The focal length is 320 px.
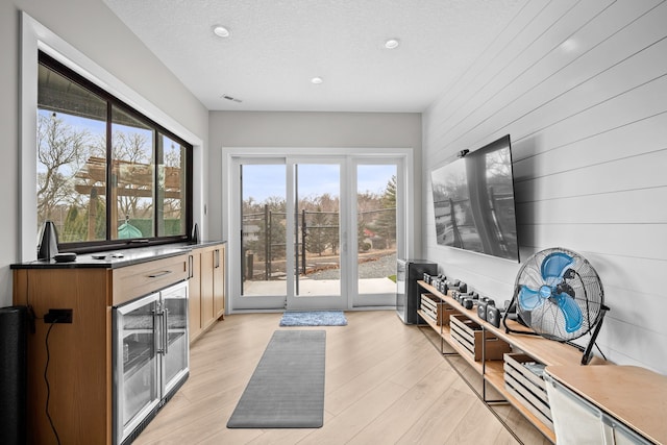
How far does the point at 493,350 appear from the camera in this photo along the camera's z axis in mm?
2266

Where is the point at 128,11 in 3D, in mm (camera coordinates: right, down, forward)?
(-1437, -1477, 2232)

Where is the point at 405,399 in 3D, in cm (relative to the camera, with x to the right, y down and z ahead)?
(49, 120, 216)

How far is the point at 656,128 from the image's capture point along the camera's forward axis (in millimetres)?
1297

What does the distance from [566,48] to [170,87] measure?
3.20m

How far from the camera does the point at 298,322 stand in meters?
3.76

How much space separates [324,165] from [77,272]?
123 inches

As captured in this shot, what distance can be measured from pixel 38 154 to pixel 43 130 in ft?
0.80

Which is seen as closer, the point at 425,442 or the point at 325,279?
the point at 425,442

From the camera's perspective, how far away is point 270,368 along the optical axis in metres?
2.61

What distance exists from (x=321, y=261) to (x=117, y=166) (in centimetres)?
253

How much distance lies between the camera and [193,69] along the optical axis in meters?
3.06

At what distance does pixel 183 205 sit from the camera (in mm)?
3844

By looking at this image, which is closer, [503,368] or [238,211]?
[503,368]

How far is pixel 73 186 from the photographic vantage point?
83.6 inches

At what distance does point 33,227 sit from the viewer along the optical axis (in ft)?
5.47

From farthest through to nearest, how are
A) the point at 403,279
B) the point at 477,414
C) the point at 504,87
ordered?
the point at 403,279 → the point at 504,87 → the point at 477,414

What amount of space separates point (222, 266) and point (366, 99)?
265 cm

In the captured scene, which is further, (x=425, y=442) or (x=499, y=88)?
(x=499, y=88)

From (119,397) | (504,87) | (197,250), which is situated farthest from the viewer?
(197,250)

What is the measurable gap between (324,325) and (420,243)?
169 cm

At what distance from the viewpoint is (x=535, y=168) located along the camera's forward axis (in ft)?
6.74

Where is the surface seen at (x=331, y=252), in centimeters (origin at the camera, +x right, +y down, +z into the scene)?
(-2, 41, 430)
